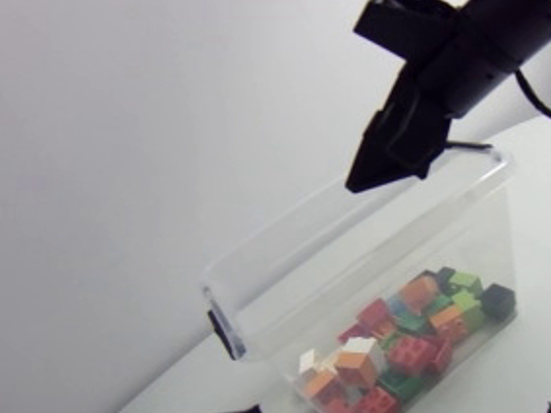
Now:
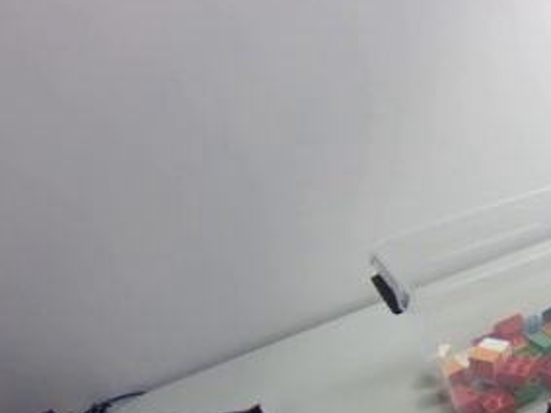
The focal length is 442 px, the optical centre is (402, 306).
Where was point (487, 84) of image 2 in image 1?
[301, 49]
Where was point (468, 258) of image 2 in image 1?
[309, 253]
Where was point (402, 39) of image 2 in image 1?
[199, 27]
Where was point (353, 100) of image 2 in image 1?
[159, 107]
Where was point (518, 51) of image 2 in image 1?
[330, 6]
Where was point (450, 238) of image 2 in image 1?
[285, 239]
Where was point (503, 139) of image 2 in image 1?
[329, 103]
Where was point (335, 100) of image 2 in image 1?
[140, 112]
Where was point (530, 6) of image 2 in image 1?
out of view
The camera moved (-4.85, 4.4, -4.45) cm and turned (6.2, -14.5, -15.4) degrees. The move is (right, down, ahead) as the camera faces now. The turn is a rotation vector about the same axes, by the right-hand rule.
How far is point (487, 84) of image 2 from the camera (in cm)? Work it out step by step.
In image 1: (301, 49)
Lens distortion: too large to triangulate
Depth by eye ≈ 71.9 cm
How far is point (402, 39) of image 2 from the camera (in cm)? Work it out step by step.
In image 1: (199, 27)
Lens distortion: too large to triangulate
Depth by eye ≈ 65.0 cm
